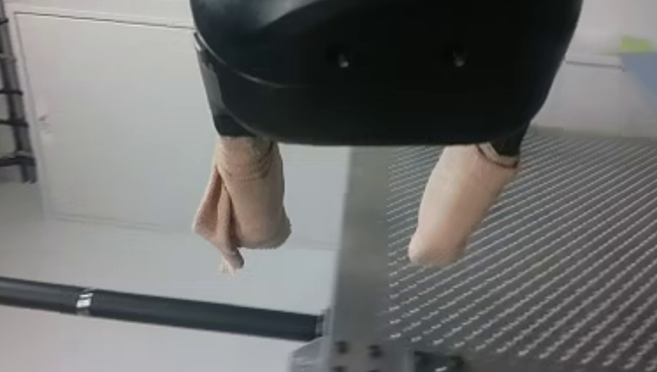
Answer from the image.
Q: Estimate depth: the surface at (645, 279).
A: Approx. 62.8 cm
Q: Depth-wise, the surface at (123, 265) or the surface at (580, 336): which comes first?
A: The surface at (580, 336)
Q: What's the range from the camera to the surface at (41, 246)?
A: Approx. 168.1 cm
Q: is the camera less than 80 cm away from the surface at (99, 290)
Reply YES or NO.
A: YES
